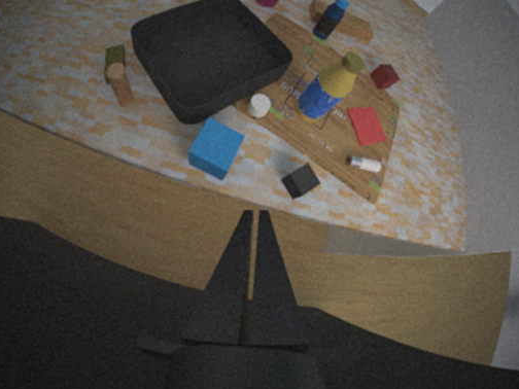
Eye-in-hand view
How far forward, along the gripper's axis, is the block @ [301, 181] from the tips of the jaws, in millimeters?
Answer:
156mm.
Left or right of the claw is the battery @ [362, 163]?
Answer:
Right.
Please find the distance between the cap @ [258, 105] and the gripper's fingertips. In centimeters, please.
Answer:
23.4cm.
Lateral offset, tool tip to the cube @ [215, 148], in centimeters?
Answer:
Left by 5.7cm.
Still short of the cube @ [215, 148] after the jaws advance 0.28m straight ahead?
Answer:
No.
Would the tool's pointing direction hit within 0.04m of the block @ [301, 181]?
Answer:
No.
